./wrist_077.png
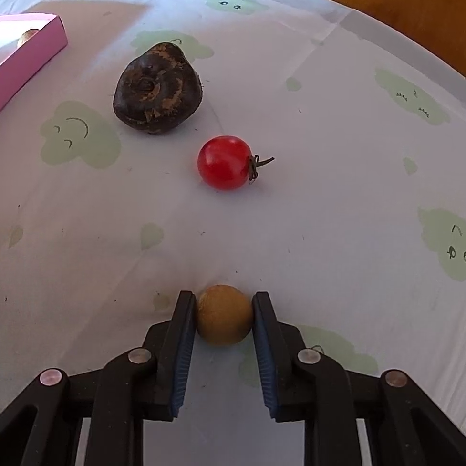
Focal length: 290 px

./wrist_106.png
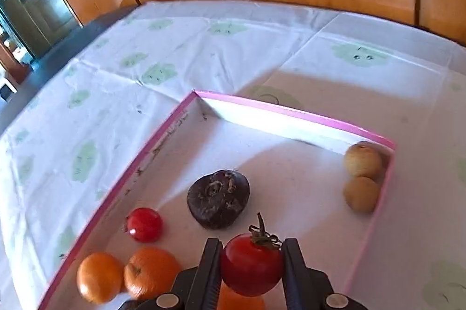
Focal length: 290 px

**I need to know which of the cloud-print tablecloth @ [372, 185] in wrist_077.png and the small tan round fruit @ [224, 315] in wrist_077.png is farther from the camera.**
The cloud-print tablecloth

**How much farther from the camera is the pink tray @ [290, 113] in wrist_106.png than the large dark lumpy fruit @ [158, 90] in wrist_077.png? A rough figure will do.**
8 centimeters

